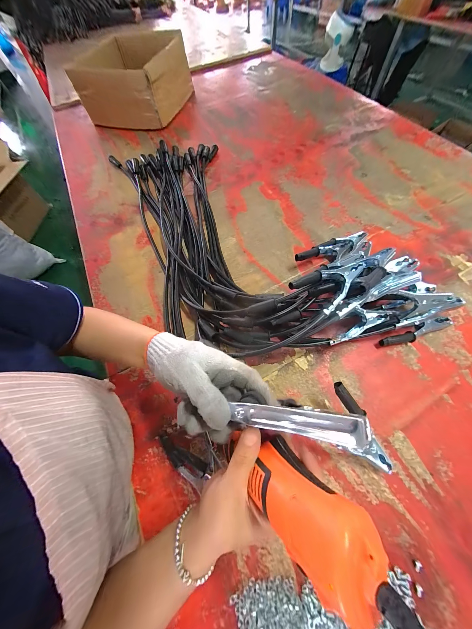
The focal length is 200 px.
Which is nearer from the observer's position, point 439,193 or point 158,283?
point 158,283

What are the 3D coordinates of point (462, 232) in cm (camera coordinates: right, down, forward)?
(59.2, -21.5, 52.9)

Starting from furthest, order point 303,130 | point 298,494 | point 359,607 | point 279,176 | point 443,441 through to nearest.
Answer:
point 303,130 > point 279,176 > point 443,441 > point 298,494 > point 359,607

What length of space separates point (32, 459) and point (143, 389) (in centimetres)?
24.5

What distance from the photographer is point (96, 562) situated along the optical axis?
16.4 cm

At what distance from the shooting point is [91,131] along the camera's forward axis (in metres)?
0.946

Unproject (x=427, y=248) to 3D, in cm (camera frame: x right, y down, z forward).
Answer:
(48.0, -16.5, 50.9)

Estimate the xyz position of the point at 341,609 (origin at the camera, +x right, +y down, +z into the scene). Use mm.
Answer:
(52, 146, 100)

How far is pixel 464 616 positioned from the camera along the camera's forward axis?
0.259 metres

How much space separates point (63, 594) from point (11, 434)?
115 millimetres

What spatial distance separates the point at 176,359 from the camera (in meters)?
0.215

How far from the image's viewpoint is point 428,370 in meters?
0.384

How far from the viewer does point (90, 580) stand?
15.4cm

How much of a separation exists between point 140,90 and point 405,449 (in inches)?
51.12

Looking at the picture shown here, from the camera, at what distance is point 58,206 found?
6.719 ft

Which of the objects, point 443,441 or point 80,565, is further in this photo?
point 443,441

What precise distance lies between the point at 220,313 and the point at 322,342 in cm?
20.3

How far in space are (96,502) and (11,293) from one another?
230 mm

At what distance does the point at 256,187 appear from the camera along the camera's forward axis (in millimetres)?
652

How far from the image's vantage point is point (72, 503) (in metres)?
0.170

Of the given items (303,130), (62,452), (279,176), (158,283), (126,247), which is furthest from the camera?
(303,130)

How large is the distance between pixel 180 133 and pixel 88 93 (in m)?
0.394

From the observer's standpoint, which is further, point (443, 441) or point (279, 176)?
point (279, 176)
